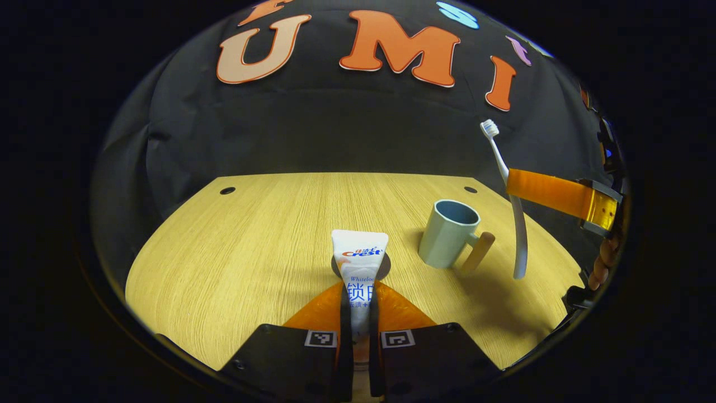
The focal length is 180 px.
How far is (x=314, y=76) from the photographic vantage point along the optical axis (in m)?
0.321

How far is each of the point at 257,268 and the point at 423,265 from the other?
0.877 ft

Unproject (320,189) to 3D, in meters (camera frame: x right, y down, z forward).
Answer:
(-0.101, -0.050, 0.473)

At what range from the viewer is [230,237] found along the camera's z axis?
0.908 ft

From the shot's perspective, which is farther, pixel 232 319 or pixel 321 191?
pixel 321 191

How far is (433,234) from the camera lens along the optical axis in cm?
24.0

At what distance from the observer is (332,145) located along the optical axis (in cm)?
48.0

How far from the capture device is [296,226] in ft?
1.095

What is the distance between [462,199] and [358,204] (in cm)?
31.7

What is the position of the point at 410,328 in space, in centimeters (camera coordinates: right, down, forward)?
(2.5, 6.8, 6.5)

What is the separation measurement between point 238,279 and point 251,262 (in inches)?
1.62

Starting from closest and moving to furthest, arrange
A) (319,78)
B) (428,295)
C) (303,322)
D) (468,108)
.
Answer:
(303,322), (428,295), (319,78), (468,108)

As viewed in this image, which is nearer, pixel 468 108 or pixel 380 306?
pixel 380 306

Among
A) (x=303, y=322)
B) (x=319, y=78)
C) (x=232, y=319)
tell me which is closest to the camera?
(x=303, y=322)

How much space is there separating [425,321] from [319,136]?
49.8cm

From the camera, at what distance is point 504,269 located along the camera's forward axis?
237 millimetres

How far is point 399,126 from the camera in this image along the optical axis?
17.92 inches

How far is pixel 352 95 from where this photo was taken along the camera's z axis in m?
0.375

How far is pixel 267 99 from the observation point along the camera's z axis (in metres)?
0.342

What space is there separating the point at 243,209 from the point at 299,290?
27.4 cm

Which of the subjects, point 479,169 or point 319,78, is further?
point 479,169

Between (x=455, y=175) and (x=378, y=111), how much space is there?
1.339 feet

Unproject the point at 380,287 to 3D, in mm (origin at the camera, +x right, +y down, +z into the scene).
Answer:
(15, 66, 113)
